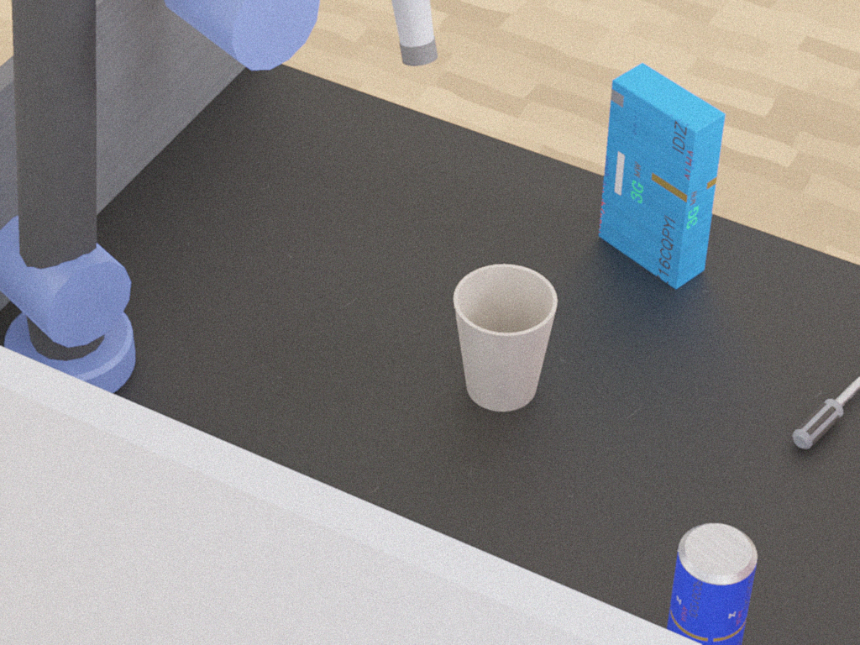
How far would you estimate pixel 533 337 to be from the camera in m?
1.601

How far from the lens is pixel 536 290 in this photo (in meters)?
1.646

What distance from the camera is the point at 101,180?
1.821 metres

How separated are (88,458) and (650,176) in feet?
2.919

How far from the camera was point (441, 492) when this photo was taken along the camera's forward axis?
1.604 m

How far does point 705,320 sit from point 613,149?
0.539ft

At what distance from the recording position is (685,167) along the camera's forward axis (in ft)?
5.513

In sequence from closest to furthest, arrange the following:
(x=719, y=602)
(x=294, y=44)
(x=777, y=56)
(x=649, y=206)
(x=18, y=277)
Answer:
(x=719, y=602)
(x=294, y=44)
(x=18, y=277)
(x=649, y=206)
(x=777, y=56)

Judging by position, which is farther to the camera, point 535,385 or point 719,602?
point 535,385

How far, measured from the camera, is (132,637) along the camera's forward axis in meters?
1.001

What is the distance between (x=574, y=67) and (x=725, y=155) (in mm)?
313

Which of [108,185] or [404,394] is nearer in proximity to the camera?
[404,394]

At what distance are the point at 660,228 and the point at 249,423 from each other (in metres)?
0.386

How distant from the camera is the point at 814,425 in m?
1.633

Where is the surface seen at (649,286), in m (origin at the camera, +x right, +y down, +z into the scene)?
(0.188, -0.031, 1.773)

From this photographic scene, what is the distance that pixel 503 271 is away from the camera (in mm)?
1648

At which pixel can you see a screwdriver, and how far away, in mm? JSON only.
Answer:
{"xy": [823, 417], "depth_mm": 1639}

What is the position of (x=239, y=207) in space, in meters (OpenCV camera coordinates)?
(-0.170, -0.103, 1.843)
